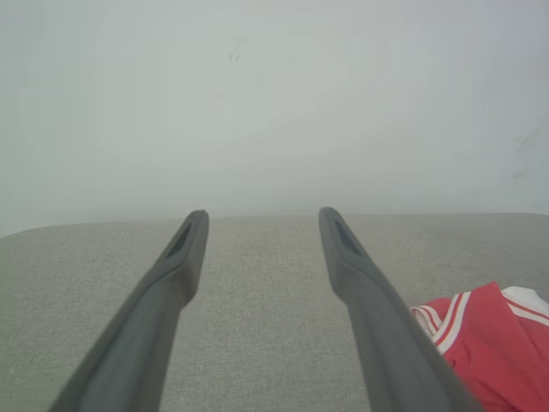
Assess if pixel (x=510, y=221) is at a larger distance from the camera than the garment at (x=506, y=355). (Y/N) Y.
I'd like the distance from the camera to pixel (x=464, y=74). Use centimetres. Approximately 58.5 centimetres.
Need depth of pixel (x=458, y=190) from the camera. Use centimetres. Approximately 72.6 centimetres.
Checking: how far is pixel (x=424, y=127) from my camera right now in centimetres? Approximately 63.3 centimetres.
